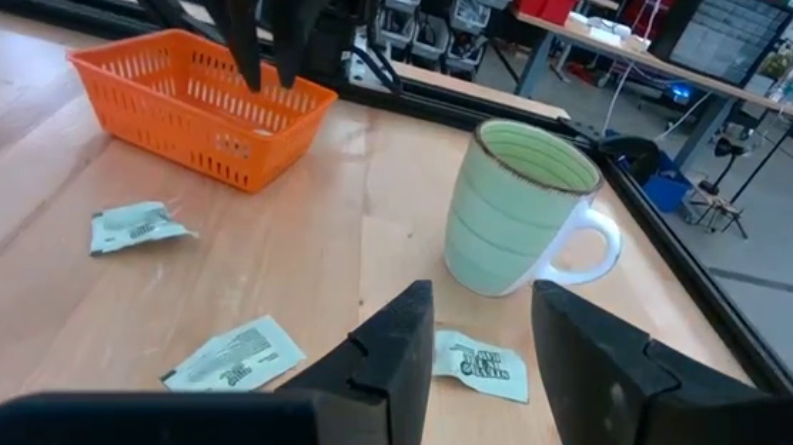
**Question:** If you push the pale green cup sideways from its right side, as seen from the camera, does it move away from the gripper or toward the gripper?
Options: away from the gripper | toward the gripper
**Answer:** toward the gripper

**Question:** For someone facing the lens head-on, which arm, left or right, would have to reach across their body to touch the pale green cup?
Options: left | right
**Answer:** right

